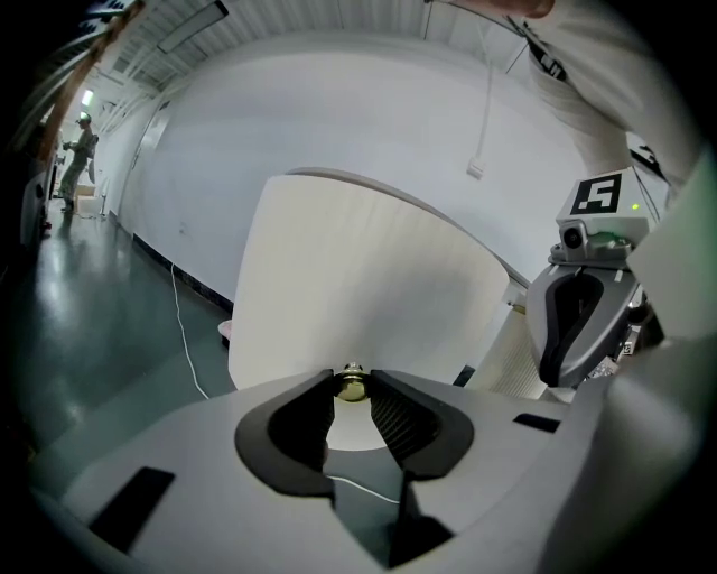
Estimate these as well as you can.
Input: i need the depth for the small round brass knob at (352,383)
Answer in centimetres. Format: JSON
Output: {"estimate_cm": 10.0}
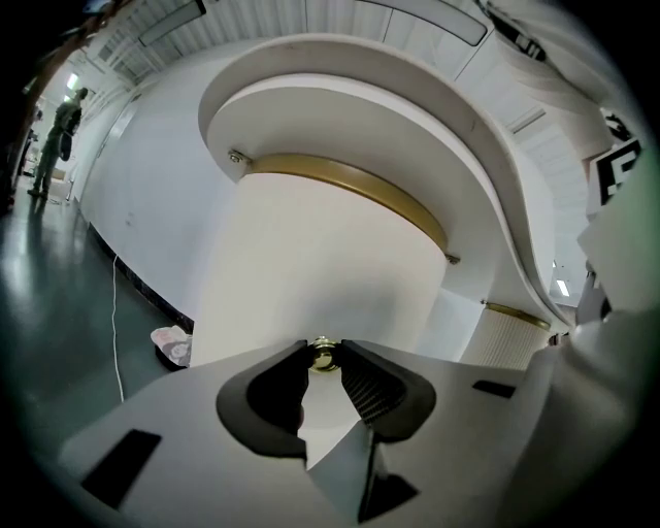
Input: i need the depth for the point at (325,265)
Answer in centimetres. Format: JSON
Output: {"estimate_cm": 9.8}
